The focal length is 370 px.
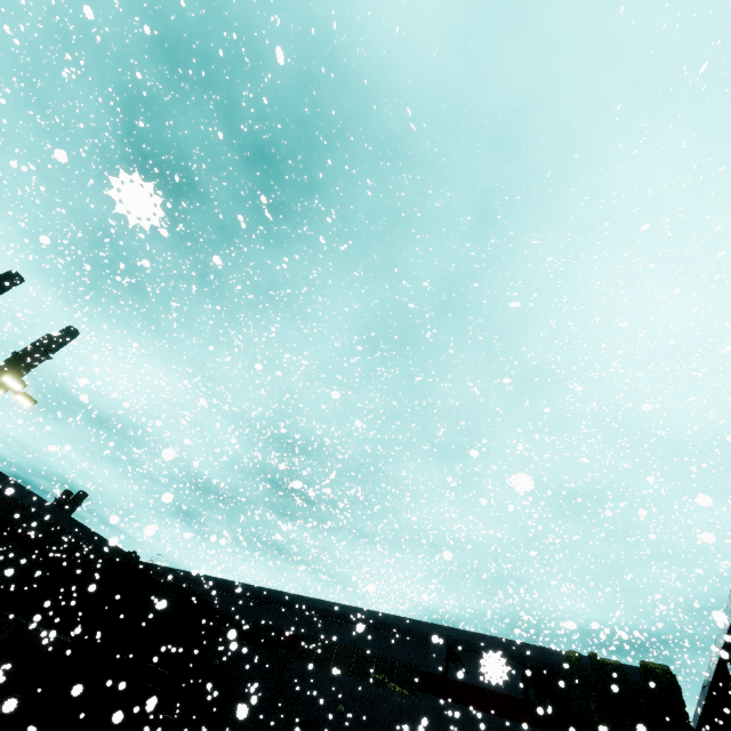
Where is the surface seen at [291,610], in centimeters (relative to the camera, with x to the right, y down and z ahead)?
(-556, 1848, 2756)

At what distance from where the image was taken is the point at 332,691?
74.5 feet

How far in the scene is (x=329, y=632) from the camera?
2547 cm

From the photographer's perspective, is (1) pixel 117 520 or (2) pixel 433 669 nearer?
(1) pixel 117 520

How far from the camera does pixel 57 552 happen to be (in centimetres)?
3269

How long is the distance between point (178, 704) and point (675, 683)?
2948cm

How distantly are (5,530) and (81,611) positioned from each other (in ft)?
49.7

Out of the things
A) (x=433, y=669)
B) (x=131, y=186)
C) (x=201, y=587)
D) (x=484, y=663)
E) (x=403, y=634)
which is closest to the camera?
(x=131, y=186)

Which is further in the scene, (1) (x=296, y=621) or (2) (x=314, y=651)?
(1) (x=296, y=621)

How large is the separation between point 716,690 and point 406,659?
2508 centimetres

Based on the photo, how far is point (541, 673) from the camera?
19422 mm

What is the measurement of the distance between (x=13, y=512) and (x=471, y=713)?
37254 mm

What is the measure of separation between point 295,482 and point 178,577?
1453 inches

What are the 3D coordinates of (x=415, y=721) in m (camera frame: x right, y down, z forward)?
(2.73, 19.56, 20.09)

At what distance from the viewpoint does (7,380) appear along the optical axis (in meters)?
14.3

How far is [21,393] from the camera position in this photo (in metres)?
15.0

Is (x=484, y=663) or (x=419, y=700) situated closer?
(x=484, y=663)

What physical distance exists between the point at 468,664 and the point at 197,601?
58.1ft

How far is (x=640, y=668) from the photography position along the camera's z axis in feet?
58.9

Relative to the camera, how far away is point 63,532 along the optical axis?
109 ft

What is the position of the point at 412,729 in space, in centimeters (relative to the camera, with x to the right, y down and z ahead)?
(258, 1980, 1989)

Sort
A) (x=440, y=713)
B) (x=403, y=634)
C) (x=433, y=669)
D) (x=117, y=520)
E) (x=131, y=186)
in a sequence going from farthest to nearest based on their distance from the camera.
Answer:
(x=403, y=634)
(x=433, y=669)
(x=440, y=713)
(x=117, y=520)
(x=131, y=186)

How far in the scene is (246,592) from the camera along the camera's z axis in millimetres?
30359
